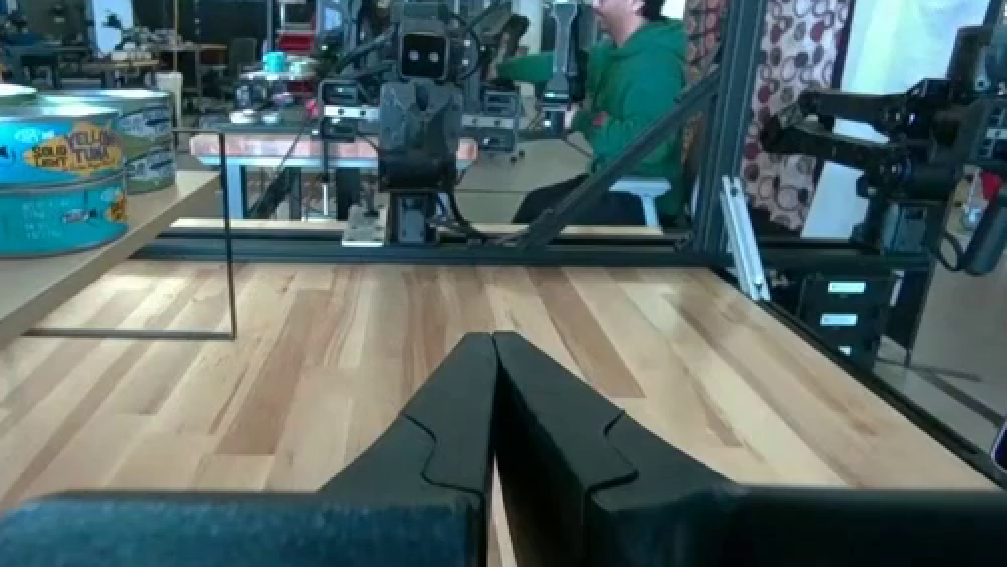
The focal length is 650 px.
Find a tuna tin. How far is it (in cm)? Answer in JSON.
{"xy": [46, 219], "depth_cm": 31.3}
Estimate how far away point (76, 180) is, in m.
0.32
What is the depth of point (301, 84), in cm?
208.4
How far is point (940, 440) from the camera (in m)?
0.44
